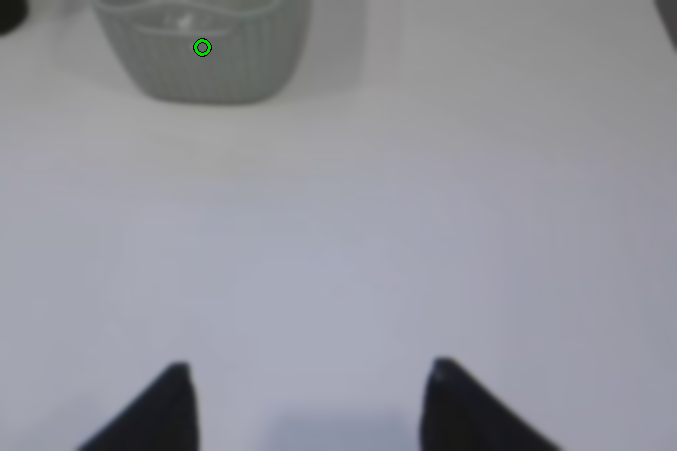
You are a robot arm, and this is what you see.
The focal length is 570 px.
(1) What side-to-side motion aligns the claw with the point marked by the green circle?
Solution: Something like 6.8 centimetres left.
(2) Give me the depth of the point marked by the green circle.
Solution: Around 41.5 centimetres.
